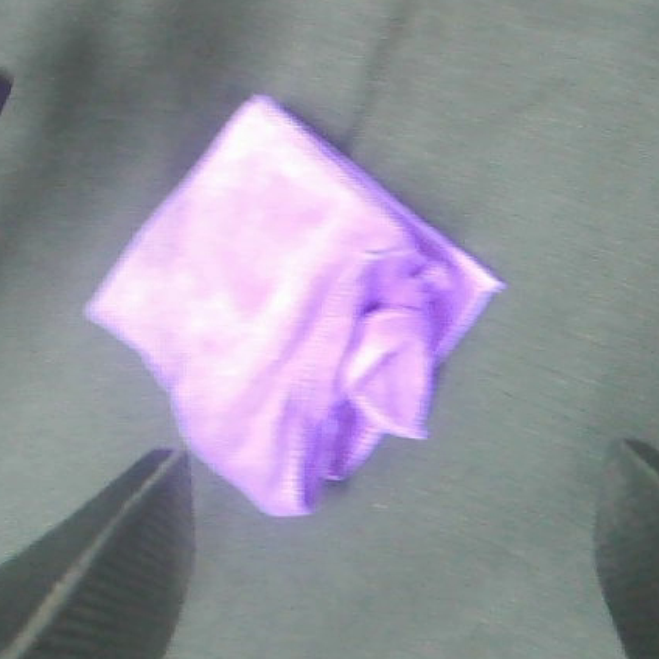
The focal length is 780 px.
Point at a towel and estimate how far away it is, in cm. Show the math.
Location: (296, 313)
Edges: (154, 214), (425, 430)
Size in the image = √((425 − 154)² + (430 − 214)²) = 347 px
True size ≈ 17.3 cm
Depth = focal length × true size / size in the image = 780 × 17.3 / 347 = 38.9 cm
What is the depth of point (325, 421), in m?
0.35
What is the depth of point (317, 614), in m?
0.36
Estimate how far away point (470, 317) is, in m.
0.36
